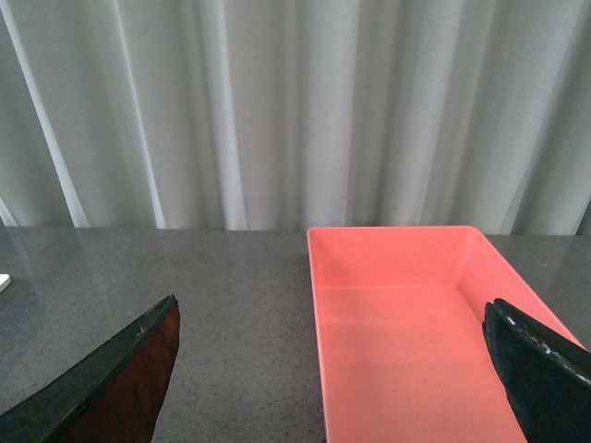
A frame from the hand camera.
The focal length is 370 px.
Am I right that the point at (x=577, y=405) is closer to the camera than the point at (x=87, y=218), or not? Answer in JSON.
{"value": true}
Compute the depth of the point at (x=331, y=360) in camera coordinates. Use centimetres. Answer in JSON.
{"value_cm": 44.0}
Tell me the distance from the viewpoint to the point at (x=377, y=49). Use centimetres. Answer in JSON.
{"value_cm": 56.4}
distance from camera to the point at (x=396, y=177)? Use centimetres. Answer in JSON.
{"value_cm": 66.4}
